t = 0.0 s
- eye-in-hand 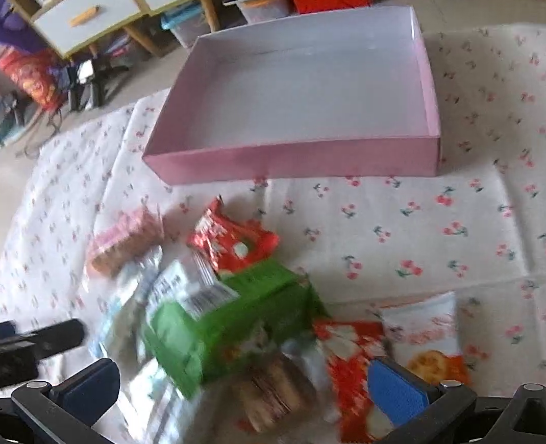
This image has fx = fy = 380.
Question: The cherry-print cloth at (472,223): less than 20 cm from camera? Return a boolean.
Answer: False

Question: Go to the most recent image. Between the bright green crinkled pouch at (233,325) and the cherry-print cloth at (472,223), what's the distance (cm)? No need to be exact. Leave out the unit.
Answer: 19

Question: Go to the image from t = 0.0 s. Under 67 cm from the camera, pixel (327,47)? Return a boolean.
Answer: True

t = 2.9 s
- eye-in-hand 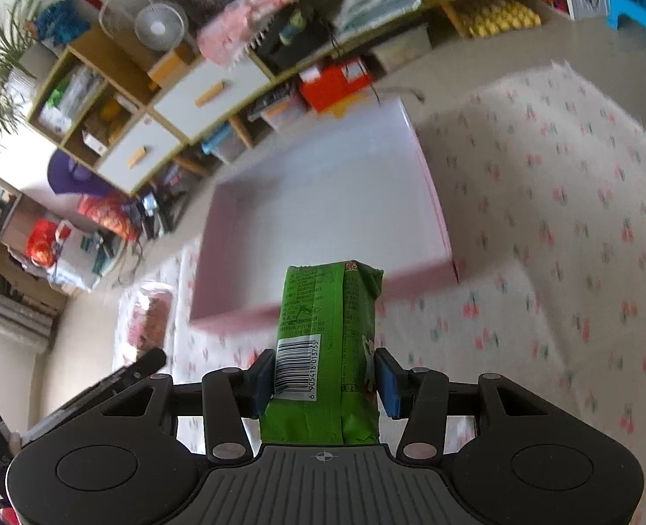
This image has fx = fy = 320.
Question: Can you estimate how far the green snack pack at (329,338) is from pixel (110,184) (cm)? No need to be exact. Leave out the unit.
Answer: 146

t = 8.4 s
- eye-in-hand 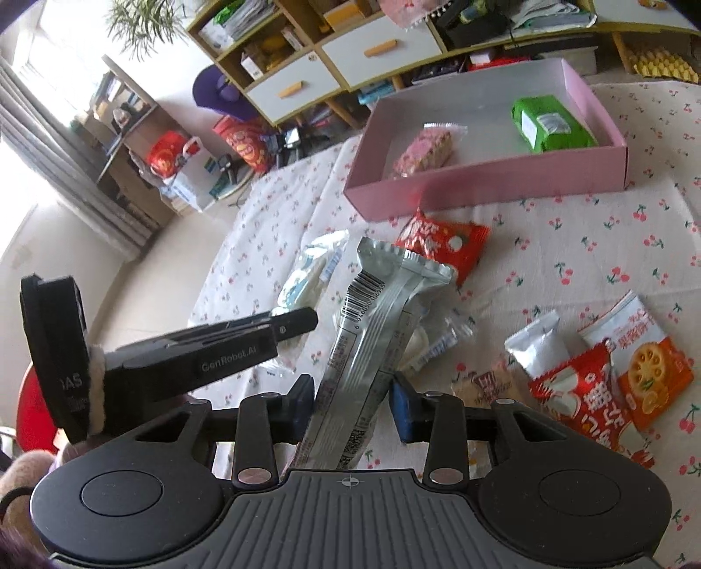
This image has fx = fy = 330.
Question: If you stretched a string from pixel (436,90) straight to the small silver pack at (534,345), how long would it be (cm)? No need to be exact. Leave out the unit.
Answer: 34

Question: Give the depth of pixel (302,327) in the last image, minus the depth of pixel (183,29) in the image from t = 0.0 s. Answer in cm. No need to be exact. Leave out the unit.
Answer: -95

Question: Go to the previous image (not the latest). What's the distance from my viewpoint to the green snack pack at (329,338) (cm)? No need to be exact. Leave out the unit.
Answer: 12

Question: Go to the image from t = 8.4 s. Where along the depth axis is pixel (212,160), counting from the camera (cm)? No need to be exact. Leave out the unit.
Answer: 161

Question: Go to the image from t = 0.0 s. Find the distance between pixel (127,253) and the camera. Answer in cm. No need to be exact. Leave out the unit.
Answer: 33

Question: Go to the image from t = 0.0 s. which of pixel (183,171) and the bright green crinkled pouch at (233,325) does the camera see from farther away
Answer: pixel (183,171)

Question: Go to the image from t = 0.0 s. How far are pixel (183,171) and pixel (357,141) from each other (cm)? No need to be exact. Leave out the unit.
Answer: 16

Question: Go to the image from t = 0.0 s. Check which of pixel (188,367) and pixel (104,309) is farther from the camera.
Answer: pixel (104,309)

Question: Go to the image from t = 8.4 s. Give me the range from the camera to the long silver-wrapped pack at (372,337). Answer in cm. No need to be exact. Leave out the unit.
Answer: 12

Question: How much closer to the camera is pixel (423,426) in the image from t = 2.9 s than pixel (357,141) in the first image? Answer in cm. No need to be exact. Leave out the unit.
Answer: 21

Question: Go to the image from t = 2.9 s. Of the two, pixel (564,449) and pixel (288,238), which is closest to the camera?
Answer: pixel (564,449)

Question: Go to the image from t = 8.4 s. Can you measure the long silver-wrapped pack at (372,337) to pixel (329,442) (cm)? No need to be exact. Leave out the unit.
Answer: 4

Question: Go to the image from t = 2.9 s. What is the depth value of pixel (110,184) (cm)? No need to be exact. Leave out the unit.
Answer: 117

